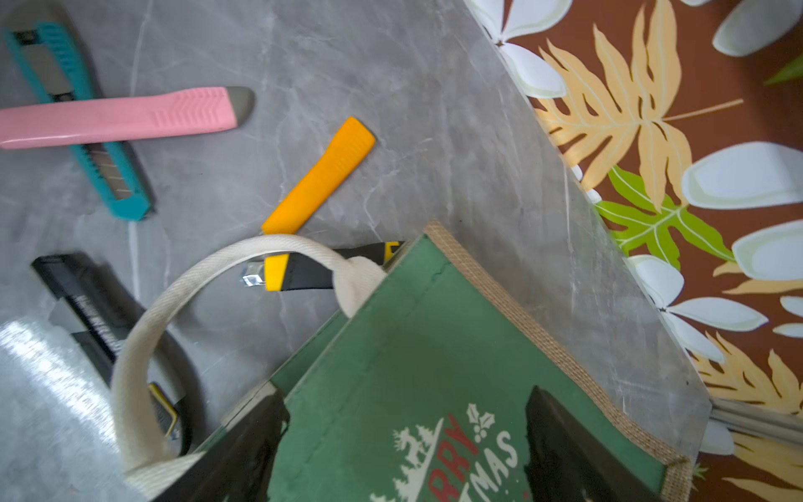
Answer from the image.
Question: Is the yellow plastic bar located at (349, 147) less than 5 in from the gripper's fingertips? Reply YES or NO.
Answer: NO.

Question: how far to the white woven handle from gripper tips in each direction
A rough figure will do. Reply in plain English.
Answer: 4 in to the left, 2 in down and 0 in forward in the gripper frame.

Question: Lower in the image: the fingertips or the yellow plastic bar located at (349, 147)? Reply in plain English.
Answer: The fingertips are lower in the image.

